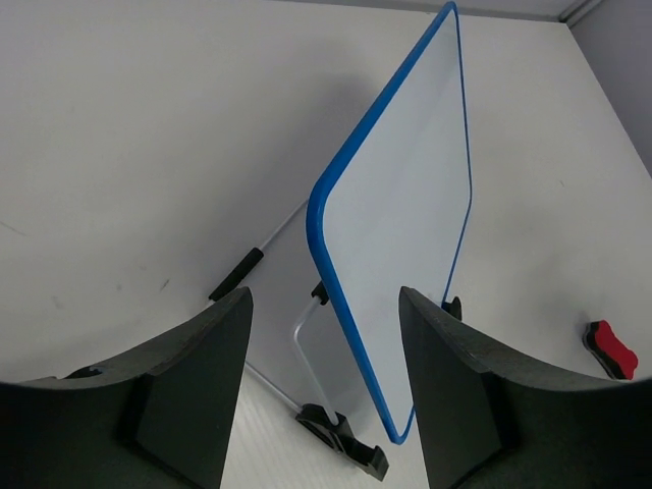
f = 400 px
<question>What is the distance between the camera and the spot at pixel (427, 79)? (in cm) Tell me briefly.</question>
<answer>The camera is 28.1 cm from the spot at pixel (427, 79).</answer>
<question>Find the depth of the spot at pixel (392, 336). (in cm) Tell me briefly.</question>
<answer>25.7 cm, roughly.</answer>
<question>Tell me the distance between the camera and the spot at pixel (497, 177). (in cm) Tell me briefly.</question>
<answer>About 50.2 cm from the camera.</answer>
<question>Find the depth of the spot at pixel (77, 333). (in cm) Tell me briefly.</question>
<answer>Its depth is about 24.8 cm.</answer>
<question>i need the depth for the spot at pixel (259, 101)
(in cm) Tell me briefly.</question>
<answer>Depth: 36.8 cm.</answer>
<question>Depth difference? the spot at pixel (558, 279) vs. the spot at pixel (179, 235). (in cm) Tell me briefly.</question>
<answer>Around 19.3 cm, I think.</answer>
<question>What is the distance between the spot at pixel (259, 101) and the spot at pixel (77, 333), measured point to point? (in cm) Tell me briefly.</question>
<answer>I'd say 24.3 cm.</answer>
